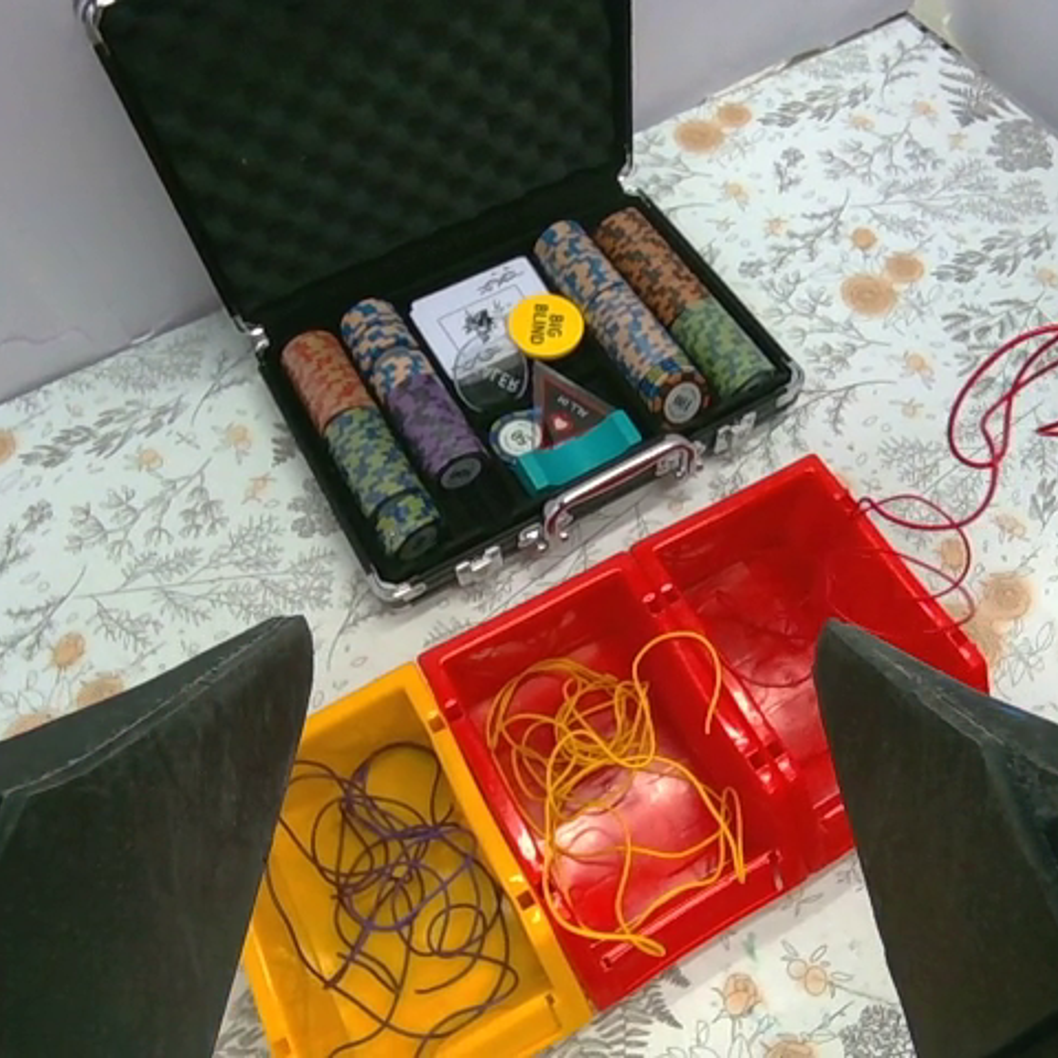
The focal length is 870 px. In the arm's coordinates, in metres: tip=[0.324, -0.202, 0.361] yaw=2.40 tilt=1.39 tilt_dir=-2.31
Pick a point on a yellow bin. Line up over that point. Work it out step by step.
Yellow bin: at (307, 1019)
Spot straight below the gripper: (554, 868)
Error right in the image ≈ -0.103 m
Error up in the image ≈ -0.059 m
Image right, in the arm's axes = (cos(yaw), sin(yaw)) = (cos(2.40), sin(2.40)) = (-0.737, 0.675)
Image up, in the arm's axes = (-sin(yaw), cos(yaw)) = (-0.675, -0.737)
Move = error right × image right + error up × image up = -0.103 × (-0.737, 0.675) + (-0.059) × (-0.675, -0.737) = (0.116, -0.026) m
Goal = tip + move = (0.324, -0.202) + (0.116, -0.026) = (0.440, -0.228) m
Distance to move = √(0.116² + (-0.026)²) = 0.119 m
Lined up before moving (within 0.02 m)? 0.119 ≥ 0.02, so no
